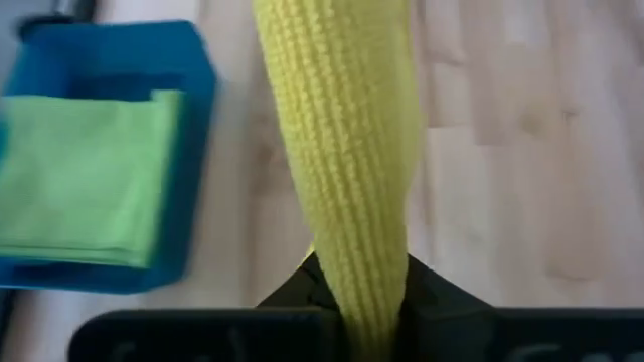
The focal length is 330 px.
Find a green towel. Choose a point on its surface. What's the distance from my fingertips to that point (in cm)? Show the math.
Where the fingertips would meet: at (355, 241), depth: about 11.0 cm
Green towel: at (86, 157), depth: about 29.9 cm
Ahead = object depth - fingertip depth = 29.9 - 11.0 = 18.9 cm
Right of the fingertips: about -23.2 cm
Down from the fingertips: about -4.4 cm
Straight-line distance = sqrt(ahead^2 + right^2 + down^2) = sqrt(18.9^2 + (-23.2)^2 + (-4.4)^2) = 30.2 cm
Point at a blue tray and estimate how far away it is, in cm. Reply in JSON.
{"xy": [84, 60], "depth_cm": 36.3}
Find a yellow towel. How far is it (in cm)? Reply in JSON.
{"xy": [336, 44], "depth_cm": 5.5}
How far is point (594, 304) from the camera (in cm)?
26.4
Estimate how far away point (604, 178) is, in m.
0.291
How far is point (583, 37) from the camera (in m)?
0.331
